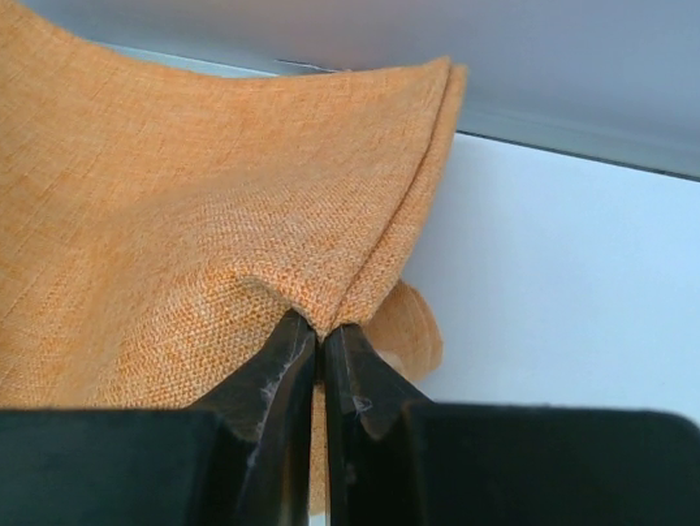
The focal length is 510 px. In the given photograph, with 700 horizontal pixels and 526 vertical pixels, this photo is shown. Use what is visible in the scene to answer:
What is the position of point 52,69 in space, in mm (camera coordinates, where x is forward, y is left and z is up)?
(354, 213, 138)

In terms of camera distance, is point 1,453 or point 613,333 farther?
point 613,333

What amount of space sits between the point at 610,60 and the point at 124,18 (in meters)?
0.387

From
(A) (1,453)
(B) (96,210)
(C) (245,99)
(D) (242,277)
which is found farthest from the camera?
(C) (245,99)

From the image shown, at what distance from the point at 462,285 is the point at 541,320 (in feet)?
0.218

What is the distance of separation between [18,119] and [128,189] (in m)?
0.087

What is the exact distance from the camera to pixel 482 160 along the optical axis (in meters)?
0.437

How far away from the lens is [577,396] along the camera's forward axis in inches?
15.23

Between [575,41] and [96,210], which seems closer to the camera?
[96,210]

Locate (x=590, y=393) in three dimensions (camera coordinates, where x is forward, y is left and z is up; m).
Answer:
(0.388, -0.180, -0.098)

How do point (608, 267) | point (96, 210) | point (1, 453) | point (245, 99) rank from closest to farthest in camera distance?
point (1, 453), point (96, 210), point (245, 99), point (608, 267)

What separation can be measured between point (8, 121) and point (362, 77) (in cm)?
23.7

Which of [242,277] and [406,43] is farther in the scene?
[406,43]

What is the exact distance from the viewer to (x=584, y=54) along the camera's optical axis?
0.382 metres

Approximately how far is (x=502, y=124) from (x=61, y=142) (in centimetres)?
35.5

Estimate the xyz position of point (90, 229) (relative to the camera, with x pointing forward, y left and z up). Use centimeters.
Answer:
(31.8, 16.6, 2.1)

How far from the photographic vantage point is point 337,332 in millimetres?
124

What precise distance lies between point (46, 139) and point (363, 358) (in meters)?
0.328

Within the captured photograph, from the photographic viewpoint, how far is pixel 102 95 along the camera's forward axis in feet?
1.190

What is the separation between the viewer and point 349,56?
1.381 feet

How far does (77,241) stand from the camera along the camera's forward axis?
315 mm

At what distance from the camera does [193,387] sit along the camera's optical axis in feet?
0.524

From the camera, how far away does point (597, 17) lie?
0.348 metres
